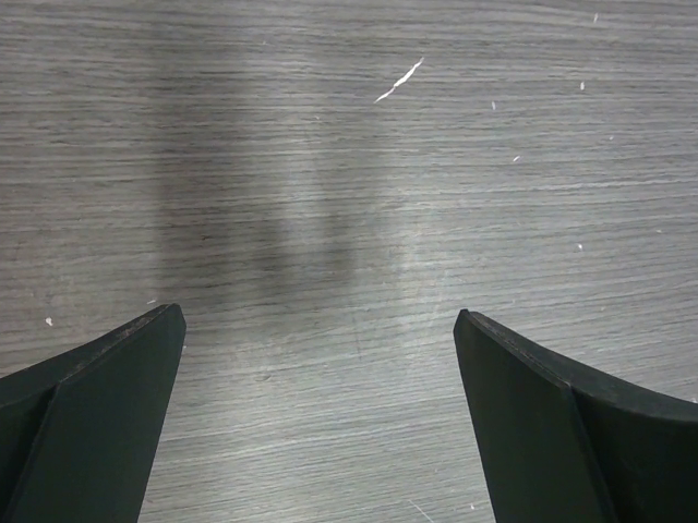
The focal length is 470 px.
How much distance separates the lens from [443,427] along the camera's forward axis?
0.724 ft

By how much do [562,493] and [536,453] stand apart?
0.01 meters

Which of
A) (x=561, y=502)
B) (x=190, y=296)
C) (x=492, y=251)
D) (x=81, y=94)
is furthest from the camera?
(x=492, y=251)

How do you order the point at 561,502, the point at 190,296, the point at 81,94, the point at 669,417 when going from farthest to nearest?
the point at 190,296
the point at 81,94
the point at 561,502
the point at 669,417

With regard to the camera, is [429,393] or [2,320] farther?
[429,393]

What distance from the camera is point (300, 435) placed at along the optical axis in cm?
20.2

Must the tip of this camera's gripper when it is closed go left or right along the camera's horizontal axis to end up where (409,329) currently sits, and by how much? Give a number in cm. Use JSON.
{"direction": "right", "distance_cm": 3.7}

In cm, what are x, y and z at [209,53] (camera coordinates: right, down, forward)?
(-4.9, -7.3, 16.3)

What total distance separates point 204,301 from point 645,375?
0.22m

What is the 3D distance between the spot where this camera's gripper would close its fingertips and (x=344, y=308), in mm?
47

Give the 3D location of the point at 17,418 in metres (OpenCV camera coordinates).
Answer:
(-0.050, 0.024, 0.067)

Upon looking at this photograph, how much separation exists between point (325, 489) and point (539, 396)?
14.8 centimetres

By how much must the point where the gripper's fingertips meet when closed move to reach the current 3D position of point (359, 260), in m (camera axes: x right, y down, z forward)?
(0.015, -0.019, 0.044)

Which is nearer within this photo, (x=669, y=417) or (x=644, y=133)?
(x=669, y=417)

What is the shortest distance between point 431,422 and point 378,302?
0.213 ft

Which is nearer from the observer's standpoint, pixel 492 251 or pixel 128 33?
pixel 128 33

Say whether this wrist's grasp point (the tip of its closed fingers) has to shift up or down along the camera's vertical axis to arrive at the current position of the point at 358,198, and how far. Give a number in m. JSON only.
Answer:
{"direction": "up", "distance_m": 0.044}

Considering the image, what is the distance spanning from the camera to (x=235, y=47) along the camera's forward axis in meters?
0.17

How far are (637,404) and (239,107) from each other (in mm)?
149

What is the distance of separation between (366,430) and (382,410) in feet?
0.04

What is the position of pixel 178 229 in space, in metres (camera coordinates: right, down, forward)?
(-0.063, -0.012, 0.171)

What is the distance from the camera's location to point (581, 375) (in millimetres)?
94

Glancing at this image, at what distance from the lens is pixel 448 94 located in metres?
0.19

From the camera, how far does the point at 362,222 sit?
0.19 meters

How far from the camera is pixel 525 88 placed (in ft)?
0.65

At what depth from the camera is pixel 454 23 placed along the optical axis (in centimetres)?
18.5

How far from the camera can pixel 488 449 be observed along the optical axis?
12.1 centimetres
